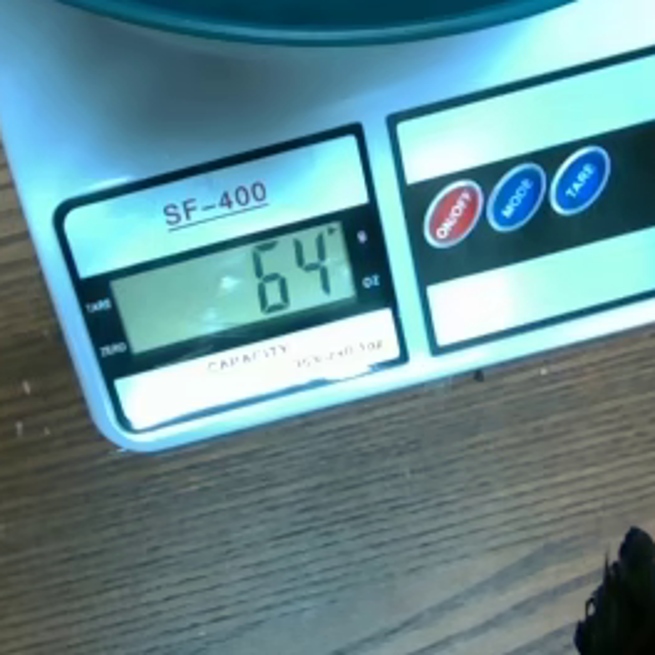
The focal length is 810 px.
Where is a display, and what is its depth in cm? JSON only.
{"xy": [271, 279], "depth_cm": 18.0}
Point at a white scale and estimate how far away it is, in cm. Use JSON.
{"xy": [343, 222], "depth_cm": 17.6}
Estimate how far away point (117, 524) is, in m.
0.208
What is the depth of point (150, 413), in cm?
18.7
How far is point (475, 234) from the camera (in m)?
0.179
